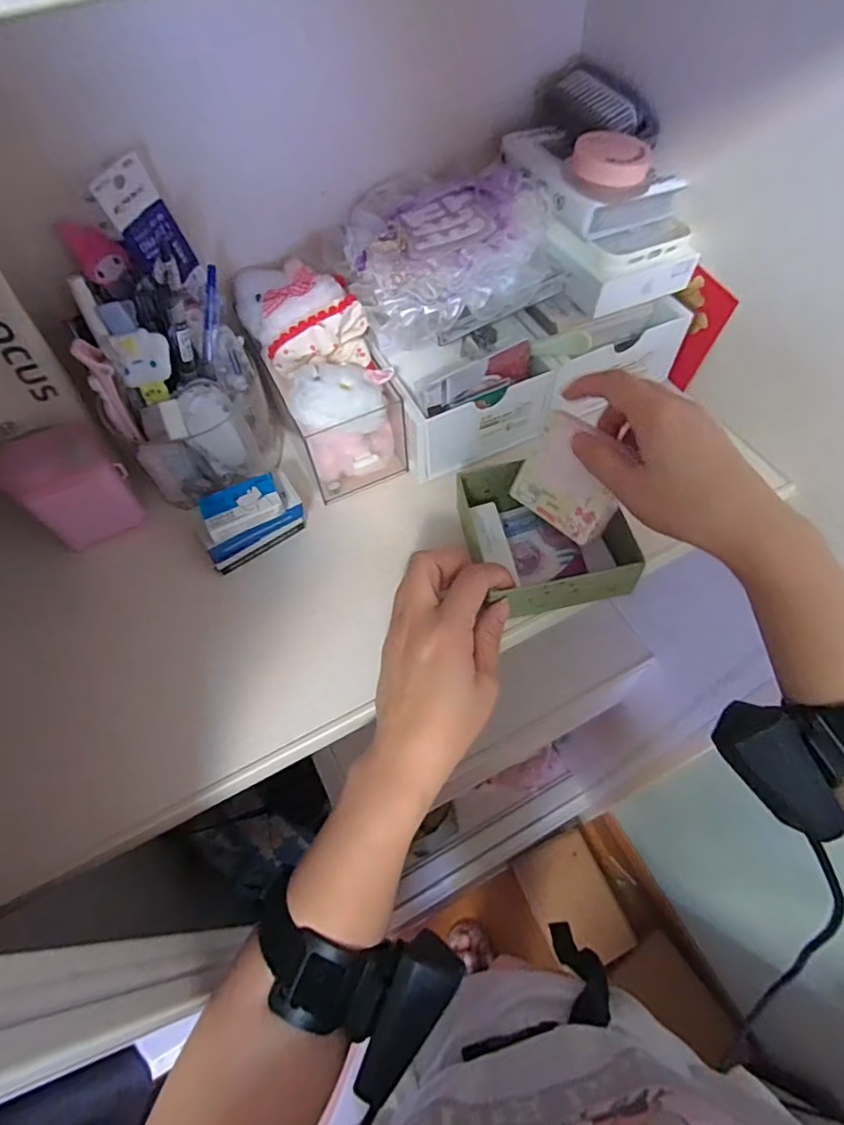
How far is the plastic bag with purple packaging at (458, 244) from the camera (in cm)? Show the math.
Edge pixels: (344, 257), (548, 257)
Real size ≈ 14.3 cm
Size in the image = 548 - 344 = 204 px
Focal length ≈ 560 px
Distance from the camera = focal length * real size / size in the image = 560 * 14.3 / 204 = 39.3 cm
